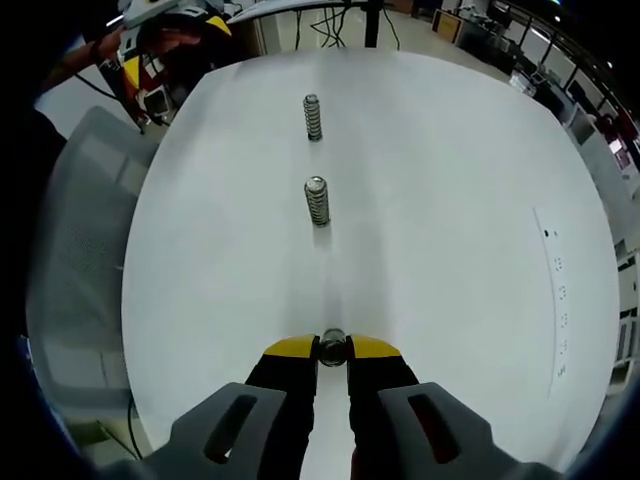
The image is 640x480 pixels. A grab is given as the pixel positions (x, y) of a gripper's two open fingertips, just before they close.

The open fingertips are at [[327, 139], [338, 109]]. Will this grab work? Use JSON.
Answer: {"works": false, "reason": "slips"}

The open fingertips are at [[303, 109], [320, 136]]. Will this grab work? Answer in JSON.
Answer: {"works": true}

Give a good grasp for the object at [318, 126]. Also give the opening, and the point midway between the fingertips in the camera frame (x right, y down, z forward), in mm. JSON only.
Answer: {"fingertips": [[295, 122], [330, 119]], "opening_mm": 36, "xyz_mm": [-16, -128, 192]}

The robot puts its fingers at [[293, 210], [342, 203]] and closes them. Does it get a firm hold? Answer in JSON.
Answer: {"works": true}

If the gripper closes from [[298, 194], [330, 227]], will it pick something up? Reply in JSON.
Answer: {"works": true}

